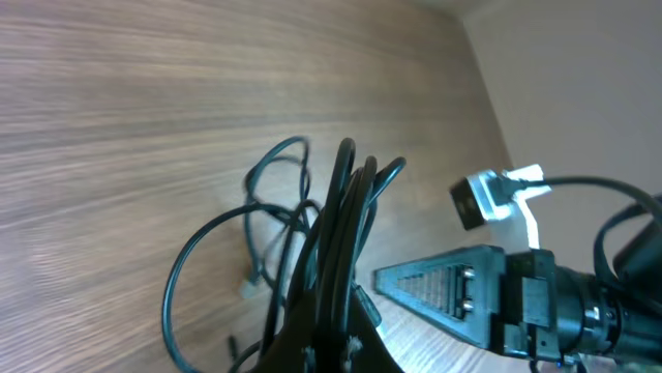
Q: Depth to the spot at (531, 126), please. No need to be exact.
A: The depth is 79cm.
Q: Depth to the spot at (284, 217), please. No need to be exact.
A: The depth is 35cm.
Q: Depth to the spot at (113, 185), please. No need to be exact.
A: The depth is 25cm.
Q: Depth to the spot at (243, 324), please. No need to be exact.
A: The depth is 29cm.
